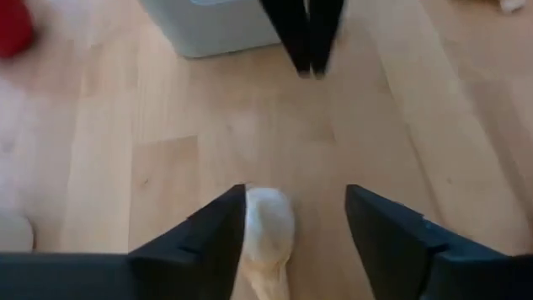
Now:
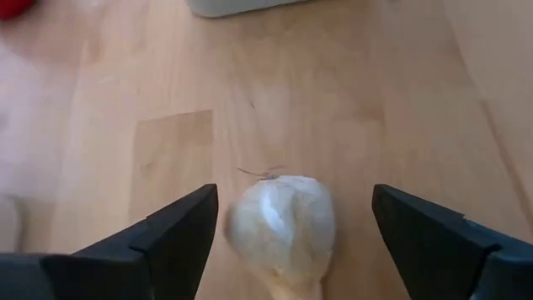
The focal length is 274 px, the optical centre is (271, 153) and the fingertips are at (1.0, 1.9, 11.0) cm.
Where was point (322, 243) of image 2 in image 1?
[284, 237]
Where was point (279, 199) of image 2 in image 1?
[253, 205]
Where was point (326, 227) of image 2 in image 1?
[287, 227]
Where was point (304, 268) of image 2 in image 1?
[270, 256]
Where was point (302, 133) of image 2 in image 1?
[270, 152]
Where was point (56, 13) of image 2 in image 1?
[54, 51]
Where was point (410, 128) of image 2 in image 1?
[353, 146]
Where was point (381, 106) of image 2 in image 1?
[331, 129]
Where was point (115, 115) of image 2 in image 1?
[113, 140]
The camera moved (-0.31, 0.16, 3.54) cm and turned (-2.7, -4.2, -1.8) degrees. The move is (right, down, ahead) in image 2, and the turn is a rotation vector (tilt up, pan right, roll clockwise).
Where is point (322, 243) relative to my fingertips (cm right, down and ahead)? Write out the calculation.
Match in image 1: (284, 237)
Lens distortion: small
Without the rotation = (284, 237) rotated by (2.7, 4.2, 1.8) degrees = (301, 224)
Shift in x = 301 - 322 = -21 px
Pixels from centre = 301 - 271 = 30 px
Depth = (focal length * move right - pixels from centre * move ahead) / shift = (274 * (-0.31) - 30 * 3.54) / (-21) = (-84.94 - 106.2) / (-21) = -191.14 / (-21) = 9.1 cm
Right of the camera = (x - centre x) * depth / focal length = (322 - 271) * 9.1 / 274 = 1.7 cm
Down from the camera = (y - centre y) * depth / focal length = (243 - 153) * 9.1 / 274 = 3.0 cm
Offset = (right, down, depth) - fingertips = (1.7, 3.0, 9.1) - (1.0, 1.9, 11.0) = (0.7, 1.1, -1.9) cm
Between the fingers? yes
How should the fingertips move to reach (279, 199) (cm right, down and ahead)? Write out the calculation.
Match in image 1: (253, 205)
Lens distortion: small
Without the rotation = (253, 205) rotated by (2.7, 4.2, 1.8) degrees = (272, 191)
Shift in y = 191 - 199 = -8 px, too small to triangulate
Depth by eye ~ 9.0 cm
Right of the camera = (x - centre x) * depth / focal length = (279 - 271) * 9.0 / 274 = 0.3 cm
Down from the camera = (y - centre y) * depth / focal length = (199 - 153) * 9.0 / 274 = 1.5 cm
Offset = (right, down, depth) - fingertips = (0.3, 1.5, 9.0) - (1.0, 1.9, 11.0) = (-0.7, -0.4, -2.0) cm
Between the fingers? maybe
